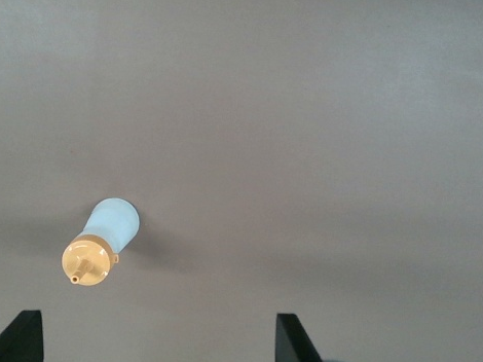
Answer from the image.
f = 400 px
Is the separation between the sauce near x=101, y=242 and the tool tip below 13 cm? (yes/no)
No.
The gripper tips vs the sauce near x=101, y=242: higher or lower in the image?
Lower.
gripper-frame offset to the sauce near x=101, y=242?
Left 8.2 cm, then down 4.3 cm, then forward 27.0 cm.
